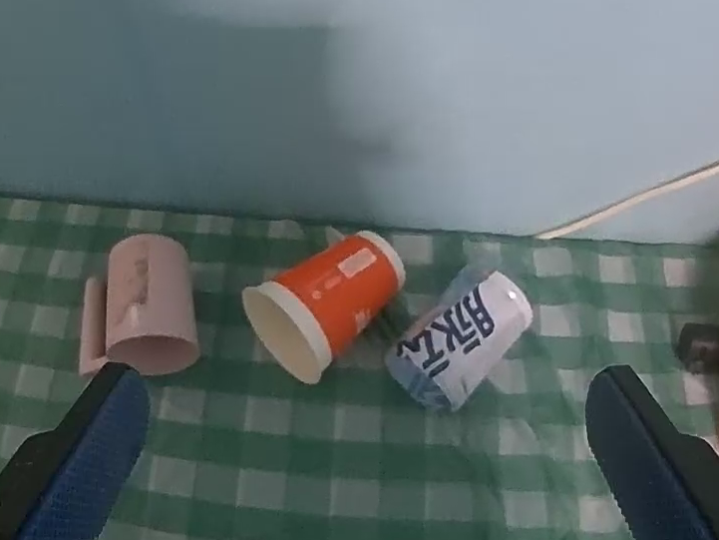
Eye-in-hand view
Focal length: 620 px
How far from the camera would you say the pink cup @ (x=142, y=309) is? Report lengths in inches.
16.7 in
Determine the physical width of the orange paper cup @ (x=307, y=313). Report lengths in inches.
2.7 in
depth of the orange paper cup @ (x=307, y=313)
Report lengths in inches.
16.6 in
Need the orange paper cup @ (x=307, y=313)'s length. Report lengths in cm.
12.6 cm
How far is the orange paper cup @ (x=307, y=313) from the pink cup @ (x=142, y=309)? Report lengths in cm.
12.3 cm
